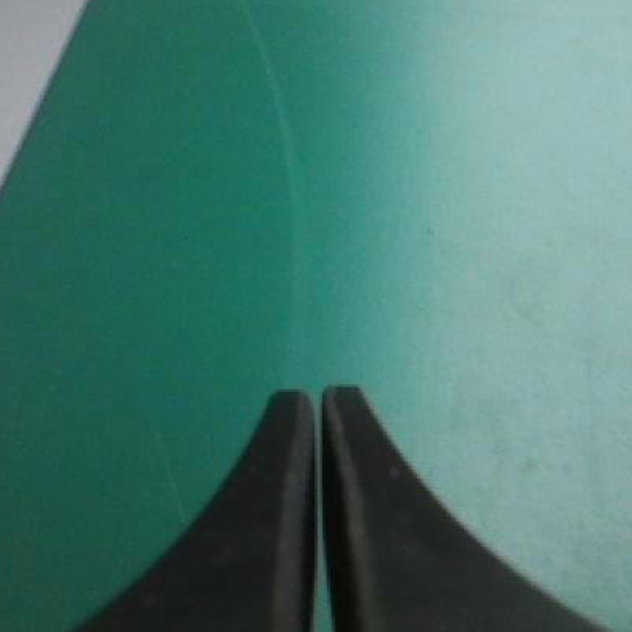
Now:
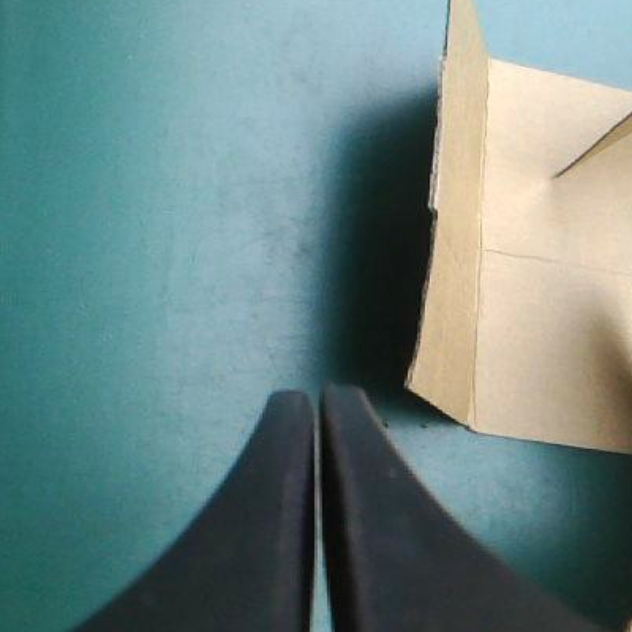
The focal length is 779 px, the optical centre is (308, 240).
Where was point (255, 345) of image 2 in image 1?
hidden
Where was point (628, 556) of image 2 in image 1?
out of view
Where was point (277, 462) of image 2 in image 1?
on the gripper
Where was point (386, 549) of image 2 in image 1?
on the gripper
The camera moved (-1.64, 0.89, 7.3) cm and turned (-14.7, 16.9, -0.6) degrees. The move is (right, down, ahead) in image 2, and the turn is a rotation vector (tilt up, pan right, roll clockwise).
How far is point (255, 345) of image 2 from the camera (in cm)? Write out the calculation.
In image 1: hidden, so can't triangulate
Estimated depth ~ 31.9 cm
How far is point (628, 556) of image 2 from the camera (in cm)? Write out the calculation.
In image 1: out of view, so can't triangulate
Estimated depth ~ 32.9 cm
